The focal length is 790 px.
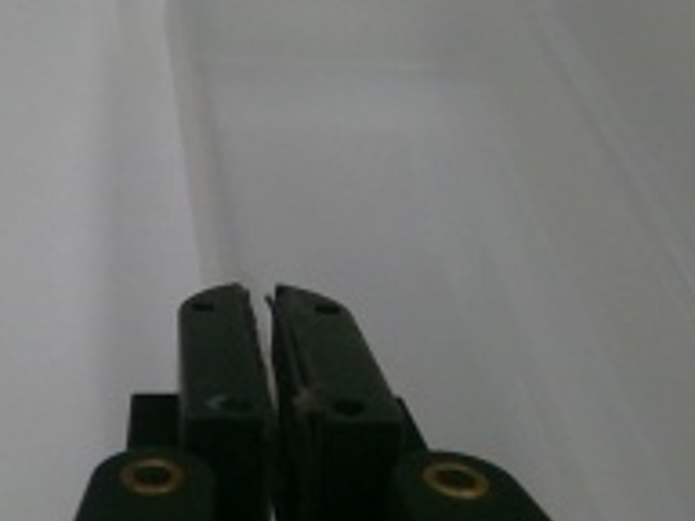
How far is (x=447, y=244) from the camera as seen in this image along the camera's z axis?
0.501 ft

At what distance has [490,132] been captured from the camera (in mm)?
165

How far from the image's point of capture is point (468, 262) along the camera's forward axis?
0.147m

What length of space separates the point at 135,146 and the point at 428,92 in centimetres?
6.3

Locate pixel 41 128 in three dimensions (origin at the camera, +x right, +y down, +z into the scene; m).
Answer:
(-0.063, -0.028, 0.155)

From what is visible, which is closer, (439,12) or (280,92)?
(280,92)

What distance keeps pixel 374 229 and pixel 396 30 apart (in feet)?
0.169

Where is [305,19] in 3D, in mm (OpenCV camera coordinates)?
(-10, -52, 175)

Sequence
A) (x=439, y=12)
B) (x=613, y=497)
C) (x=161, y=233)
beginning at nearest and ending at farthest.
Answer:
(x=613, y=497) < (x=161, y=233) < (x=439, y=12)

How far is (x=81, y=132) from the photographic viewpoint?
0.516 feet

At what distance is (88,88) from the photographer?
0.163m

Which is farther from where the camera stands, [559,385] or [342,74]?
[342,74]

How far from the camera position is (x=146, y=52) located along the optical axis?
0.172 metres

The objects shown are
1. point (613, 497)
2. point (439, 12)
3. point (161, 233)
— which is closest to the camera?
point (613, 497)

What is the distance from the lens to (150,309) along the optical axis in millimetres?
142

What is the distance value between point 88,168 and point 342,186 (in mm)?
51

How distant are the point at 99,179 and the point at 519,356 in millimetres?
85

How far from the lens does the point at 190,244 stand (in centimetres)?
15.1

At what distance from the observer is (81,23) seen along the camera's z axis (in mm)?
172

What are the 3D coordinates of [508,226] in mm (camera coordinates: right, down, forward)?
(27, -6, 149)

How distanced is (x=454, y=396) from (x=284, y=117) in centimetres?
6.1

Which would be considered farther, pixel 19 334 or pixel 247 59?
pixel 247 59

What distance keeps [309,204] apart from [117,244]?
0.037 meters
